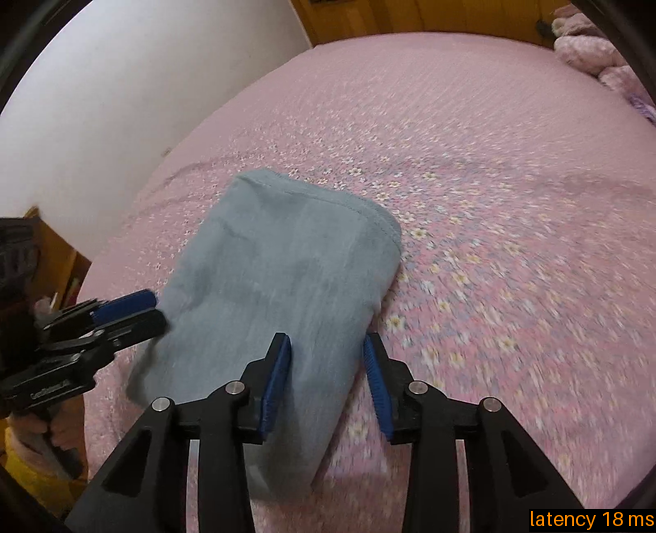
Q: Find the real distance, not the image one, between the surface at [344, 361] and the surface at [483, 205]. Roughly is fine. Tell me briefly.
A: Estimated: 6 inches.
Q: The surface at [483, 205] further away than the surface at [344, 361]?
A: yes
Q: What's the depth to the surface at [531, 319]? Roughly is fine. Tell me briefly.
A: Roughly 5 inches.
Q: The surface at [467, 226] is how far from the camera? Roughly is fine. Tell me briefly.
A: 6 inches or so.
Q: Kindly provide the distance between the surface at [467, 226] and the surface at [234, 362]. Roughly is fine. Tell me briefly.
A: About 7 inches, straight-line.
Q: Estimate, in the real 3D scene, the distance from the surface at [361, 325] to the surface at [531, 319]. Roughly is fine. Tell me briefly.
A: Approximately 4 inches.
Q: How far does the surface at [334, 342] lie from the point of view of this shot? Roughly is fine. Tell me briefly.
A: 5 inches from the camera.
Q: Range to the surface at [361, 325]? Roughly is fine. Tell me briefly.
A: 5 inches.
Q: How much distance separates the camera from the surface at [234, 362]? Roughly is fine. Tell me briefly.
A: Maybe 5 inches.
